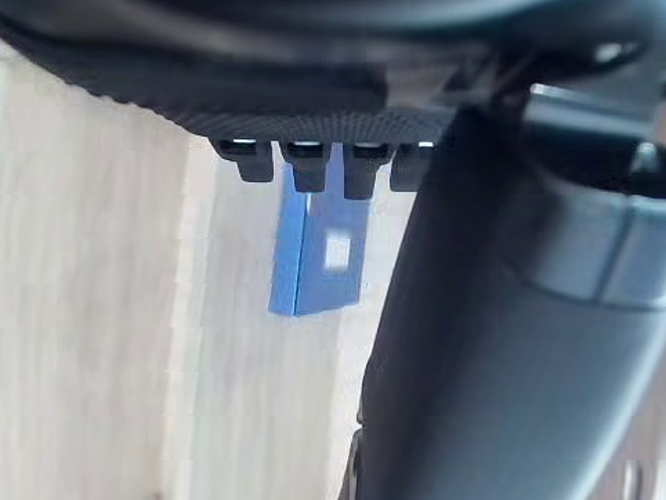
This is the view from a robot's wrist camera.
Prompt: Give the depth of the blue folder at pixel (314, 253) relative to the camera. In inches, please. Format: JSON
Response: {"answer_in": 20.4}

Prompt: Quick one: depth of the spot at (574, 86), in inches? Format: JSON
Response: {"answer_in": 1.7}

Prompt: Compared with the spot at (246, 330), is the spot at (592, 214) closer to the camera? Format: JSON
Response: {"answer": true}

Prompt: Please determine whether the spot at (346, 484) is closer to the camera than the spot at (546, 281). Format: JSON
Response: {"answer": false}

